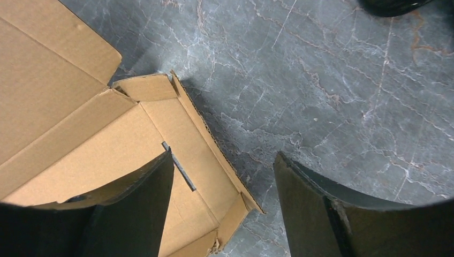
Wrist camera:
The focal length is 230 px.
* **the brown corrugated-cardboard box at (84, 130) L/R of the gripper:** left
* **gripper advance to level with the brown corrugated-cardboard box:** 4.1 centimetres
